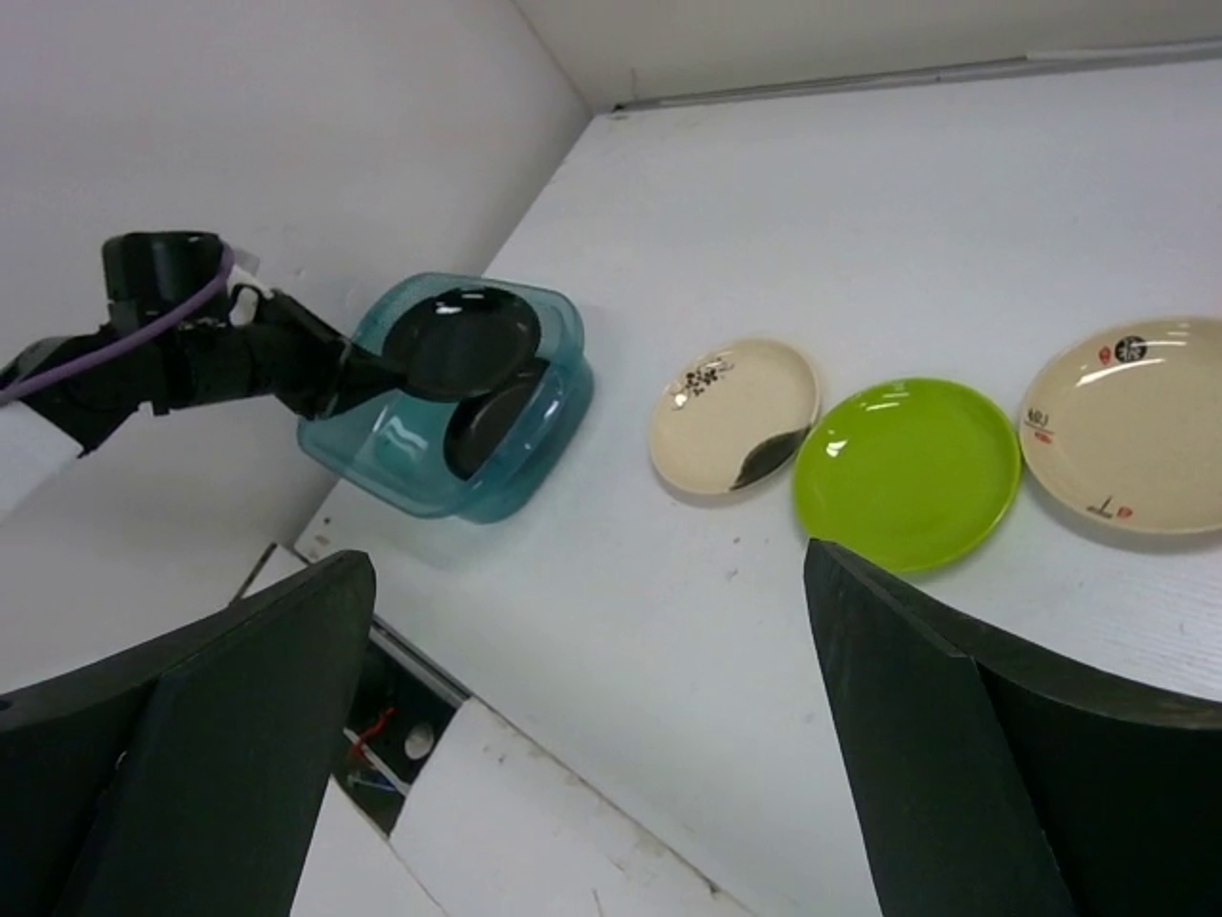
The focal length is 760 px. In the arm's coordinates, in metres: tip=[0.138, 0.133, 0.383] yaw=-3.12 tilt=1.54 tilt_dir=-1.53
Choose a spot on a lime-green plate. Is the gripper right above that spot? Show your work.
Lime-green plate: at (905, 476)
Where the gripper would land: (954, 864)
Gap right in the picture: about 0.034 m, after correcting for the viewing angle (in raw pixels, the point is left of the landing spot)
Gap up in the picture: about 0.236 m
Picture right, in the arm's axes = (cos(yaw), sin(yaw)) = (cos(-3.12), sin(-3.12)) = (-1.000, -0.022)
Picture up, in the arm's axes = (-sin(yaw), cos(yaw)) = (0.022, -1.000)
Move = gap right * picture right + gap up * picture up = 0.034 * (-1.000, -0.022) + 0.236 * (0.022, -1.000) = (-0.029, -0.237) m
Target = tip + move = (0.138, 0.133) + (-0.029, -0.237) = (0.109, -0.104) m
Distance to move = sqrt((-0.029)^2 + (-0.237)^2) = 0.239 m
Lined up (within 0.02 m)? 0.239 >= 0.02, so no
